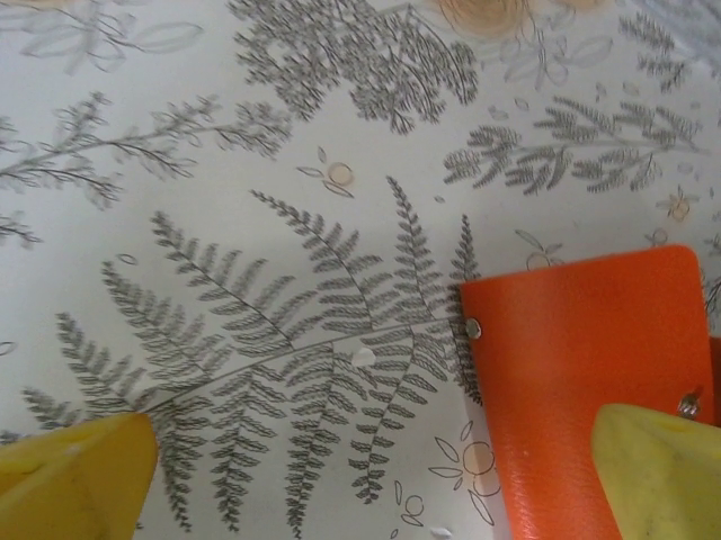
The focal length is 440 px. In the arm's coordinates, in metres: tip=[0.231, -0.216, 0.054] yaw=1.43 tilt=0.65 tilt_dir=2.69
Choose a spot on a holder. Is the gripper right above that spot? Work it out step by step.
Holder: pixel (586, 371)
Going straight down, the gripper lands at: (342, 405)
Offset right in the picture ≈ 0.069 m
Offset up in the picture ≈ 0.009 m
Picture right, in the arm's axes = (cos(yaw), sin(yaw)) = (cos(1.43), sin(1.43)) = (0.140, 0.990)
Picture up, in the arm's axes = (-sin(yaw), cos(yaw)) = (-0.990, 0.140)
Move = offset right × picture right + offset up × picture up = 0.069 × (0.140, 0.990) + 0.009 × (-0.990, 0.140) = (0.001, 0.070) m
Goal = tip + move = (0.231, -0.216) + (0.001, 0.070) = (0.232, -0.146) m
Distance to move = √(0.001² + 0.070²) = 0.070 m
Lined up (within 0.02 m)? 0.070 ≥ 0.02, so no
